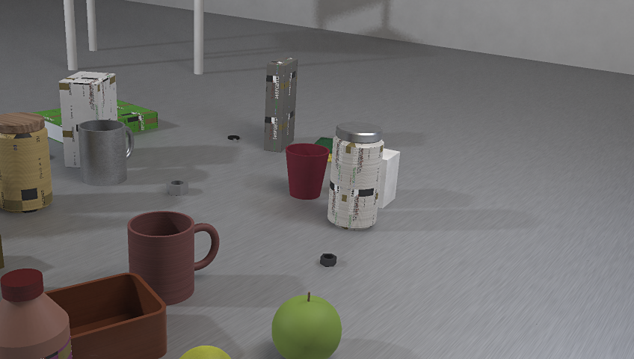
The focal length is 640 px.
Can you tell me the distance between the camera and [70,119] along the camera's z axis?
1117mm

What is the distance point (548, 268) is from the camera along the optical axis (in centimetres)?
88.5

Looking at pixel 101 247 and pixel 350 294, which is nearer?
pixel 350 294

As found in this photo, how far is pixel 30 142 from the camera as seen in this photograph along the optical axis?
3.003 ft

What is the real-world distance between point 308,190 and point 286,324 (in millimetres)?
460

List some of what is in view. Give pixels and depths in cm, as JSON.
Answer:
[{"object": "cup", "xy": [306, 169], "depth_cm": 104.3}, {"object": "nut", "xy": [328, 259], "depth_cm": 84.4}, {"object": "mug", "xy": [167, 253], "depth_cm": 71.1}, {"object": "bin", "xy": [111, 309], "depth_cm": 69.4}]

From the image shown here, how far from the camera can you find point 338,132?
0.932m

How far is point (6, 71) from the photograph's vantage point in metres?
1.889

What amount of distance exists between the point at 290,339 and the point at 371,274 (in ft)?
0.798

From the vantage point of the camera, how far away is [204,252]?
0.864 meters

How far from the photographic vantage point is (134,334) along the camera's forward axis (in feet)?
2.012

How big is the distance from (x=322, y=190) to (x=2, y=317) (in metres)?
0.680

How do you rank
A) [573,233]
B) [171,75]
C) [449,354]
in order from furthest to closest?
[171,75] → [573,233] → [449,354]

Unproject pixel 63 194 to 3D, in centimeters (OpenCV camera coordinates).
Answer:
(-40.3, 2.4, 102.4)

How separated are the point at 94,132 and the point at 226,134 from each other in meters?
0.405

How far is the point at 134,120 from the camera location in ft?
4.499

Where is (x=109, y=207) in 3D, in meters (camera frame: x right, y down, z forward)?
(-0.319, 0.043, 0.988)

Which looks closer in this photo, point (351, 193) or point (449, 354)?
point (449, 354)
